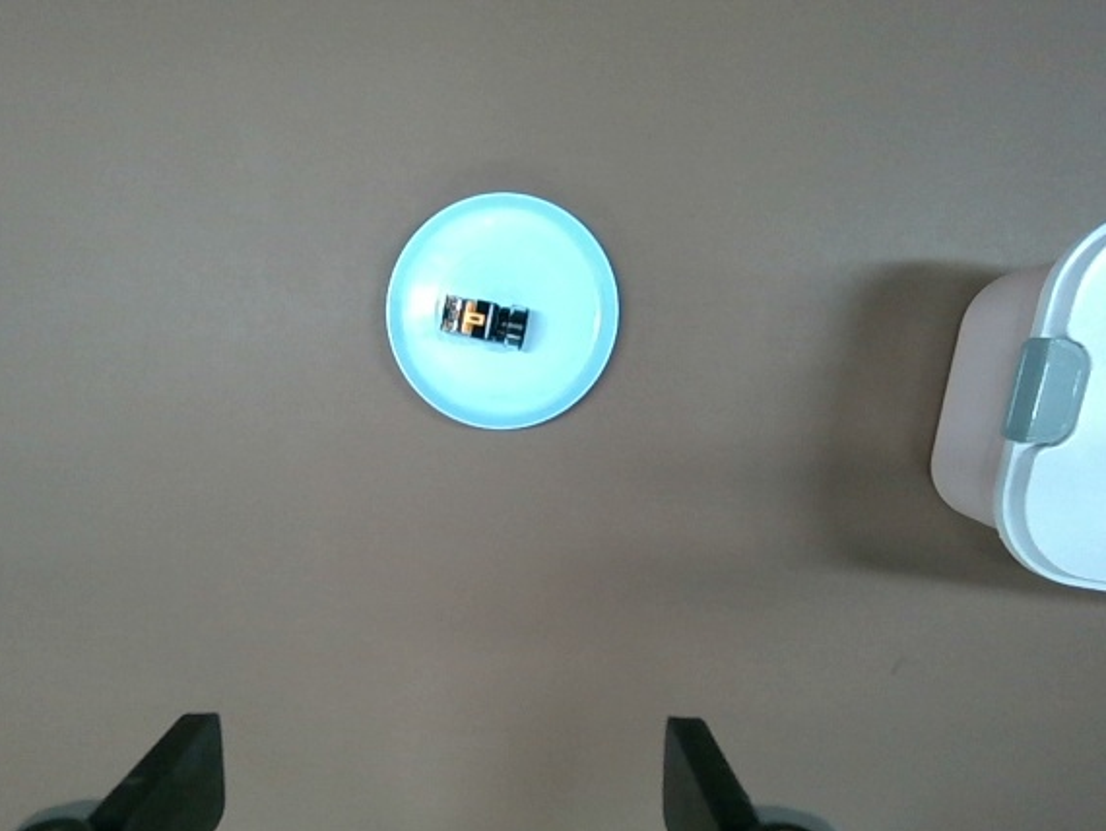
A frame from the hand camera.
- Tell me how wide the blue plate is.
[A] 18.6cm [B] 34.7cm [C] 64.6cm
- A
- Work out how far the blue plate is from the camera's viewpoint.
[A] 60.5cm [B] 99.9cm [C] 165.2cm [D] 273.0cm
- A
